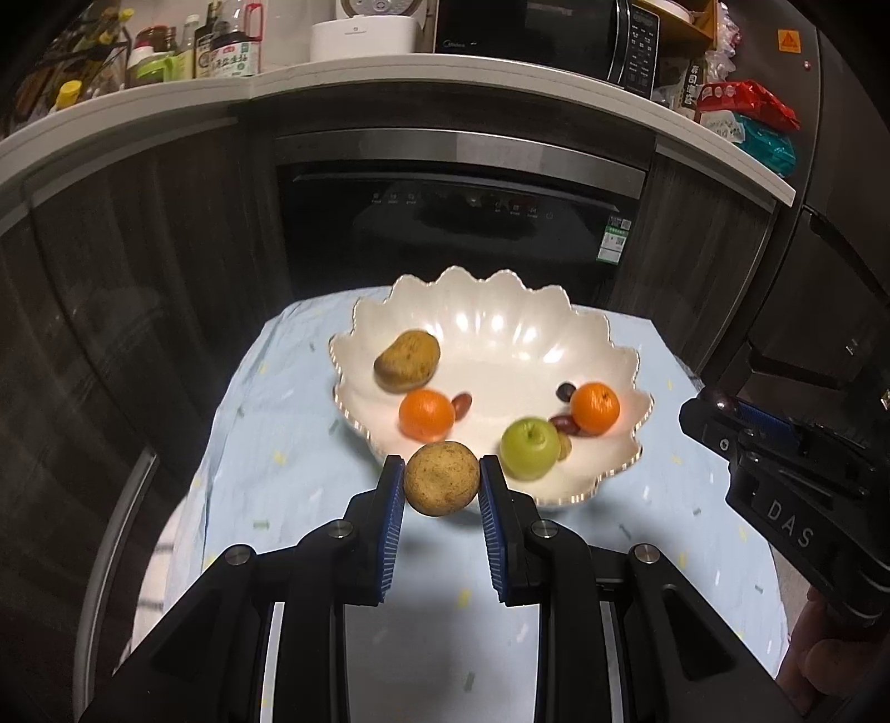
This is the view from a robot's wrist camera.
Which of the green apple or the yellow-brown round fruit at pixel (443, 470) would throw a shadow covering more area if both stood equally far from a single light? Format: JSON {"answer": "the green apple"}
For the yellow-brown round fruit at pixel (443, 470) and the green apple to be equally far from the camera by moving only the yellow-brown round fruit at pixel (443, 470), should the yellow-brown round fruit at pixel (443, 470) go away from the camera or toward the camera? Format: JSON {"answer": "away from the camera"}
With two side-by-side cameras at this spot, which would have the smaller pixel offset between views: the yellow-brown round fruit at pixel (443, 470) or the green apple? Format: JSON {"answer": "the green apple"}
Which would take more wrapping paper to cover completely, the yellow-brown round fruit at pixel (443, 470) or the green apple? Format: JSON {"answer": "the green apple"}
